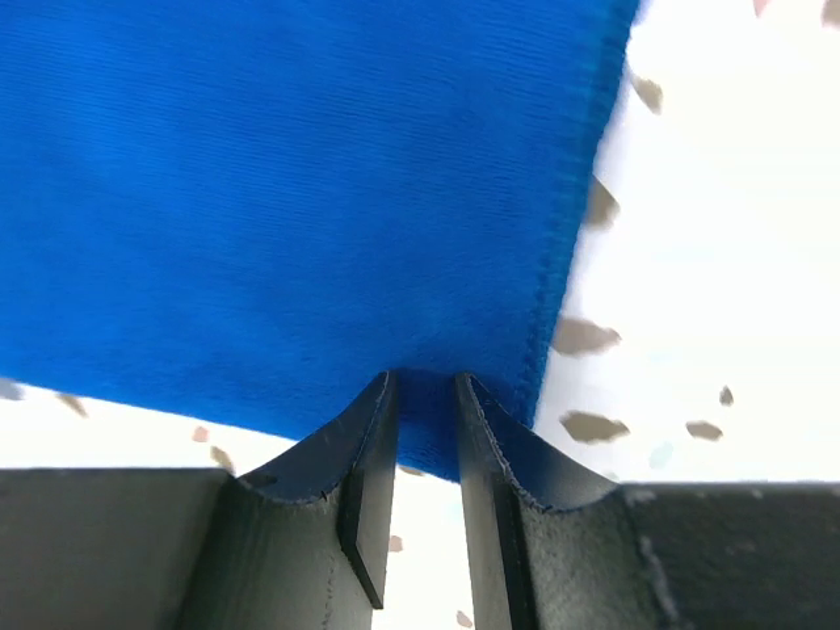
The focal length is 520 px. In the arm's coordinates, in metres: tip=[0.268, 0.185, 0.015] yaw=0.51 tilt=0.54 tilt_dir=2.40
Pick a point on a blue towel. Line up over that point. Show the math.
Blue towel: at (289, 171)
Where the gripper would land: (429, 375)
Offset right in the picture ≈ -0.038 m
Offset up in the picture ≈ 0.059 m
Picture right, in the arm's axes = (cos(yaw), sin(yaw)) = (cos(0.51), sin(0.51)) = (0.873, 0.488)
Picture up, in the arm's axes = (-sin(yaw), cos(yaw)) = (-0.488, 0.873)
Move = offset right × picture right + offset up × picture up = -0.038 × (0.873, 0.488) + 0.059 × (-0.488, 0.873) = (-0.062, 0.033) m
Goal = tip + move = (0.268, 0.185) + (-0.062, 0.033) = (0.206, 0.218) m
Length of the move = √((-0.062)² + 0.033²) = 0.070 m
Already lined up (within 0.02 m)? 0.070 ≥ 0.02, so no
